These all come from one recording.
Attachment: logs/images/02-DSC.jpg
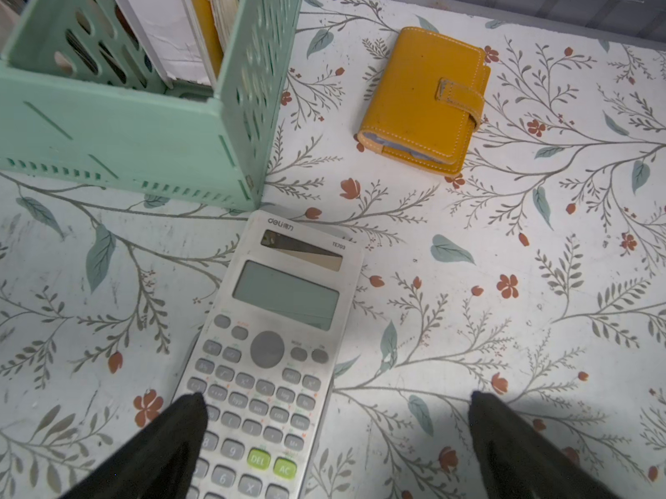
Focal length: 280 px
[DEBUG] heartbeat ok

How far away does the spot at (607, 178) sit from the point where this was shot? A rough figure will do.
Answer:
Maybe 22 cm.
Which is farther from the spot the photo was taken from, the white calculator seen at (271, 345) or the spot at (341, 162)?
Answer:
Farther: the spot at (341, 162)
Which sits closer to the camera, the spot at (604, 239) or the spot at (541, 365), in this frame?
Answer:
The spot at (541, 365), by the look of it.
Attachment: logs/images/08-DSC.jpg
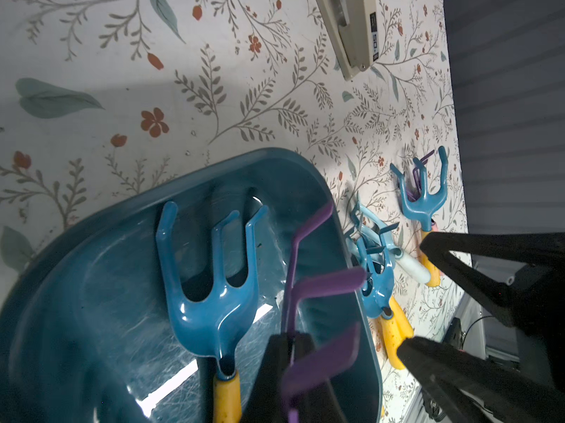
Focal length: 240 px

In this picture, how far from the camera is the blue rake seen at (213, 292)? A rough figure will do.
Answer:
Approximately 17 cm.
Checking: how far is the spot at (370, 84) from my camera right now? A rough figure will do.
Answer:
It's about 30 cm away.
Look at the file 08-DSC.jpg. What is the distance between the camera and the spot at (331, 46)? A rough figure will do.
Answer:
I'd say 26 cm.
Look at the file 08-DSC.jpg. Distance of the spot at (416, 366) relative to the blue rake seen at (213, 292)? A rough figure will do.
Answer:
I'd say 13 cm.
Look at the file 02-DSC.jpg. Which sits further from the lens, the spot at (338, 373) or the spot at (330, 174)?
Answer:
The spot at (330, 174) is further.
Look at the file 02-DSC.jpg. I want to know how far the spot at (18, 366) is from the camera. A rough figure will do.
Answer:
15 cm.
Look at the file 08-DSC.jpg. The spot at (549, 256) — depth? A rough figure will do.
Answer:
13 cm or so.
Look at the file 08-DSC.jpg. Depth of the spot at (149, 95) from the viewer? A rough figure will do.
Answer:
It's 15 cm away.
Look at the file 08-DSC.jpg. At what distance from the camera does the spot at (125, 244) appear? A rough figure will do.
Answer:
That's 14 cm.
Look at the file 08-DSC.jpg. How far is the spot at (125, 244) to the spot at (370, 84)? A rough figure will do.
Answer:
Roughly 31 cm.
